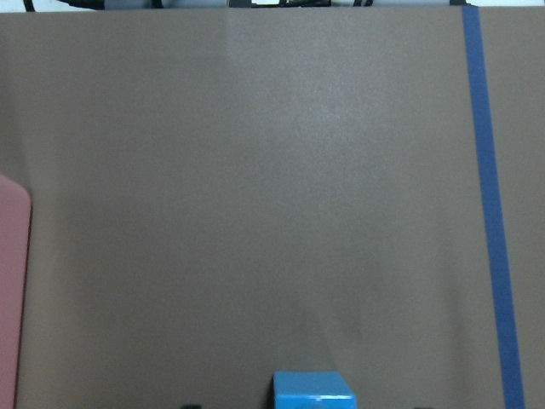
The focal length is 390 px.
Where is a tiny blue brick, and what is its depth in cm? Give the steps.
Location: (298, 389)
Edge pixels: (274, 390), (351, 390)
Size in the image = 351 - 274 = 77 px
True size: about 3.1 cm
Depth = focal length * true size / size in the image = 390 * 3.1 / 77 = 15.7 cm
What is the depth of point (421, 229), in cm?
20.3
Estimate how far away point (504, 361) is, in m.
0.192
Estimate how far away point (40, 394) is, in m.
0.183
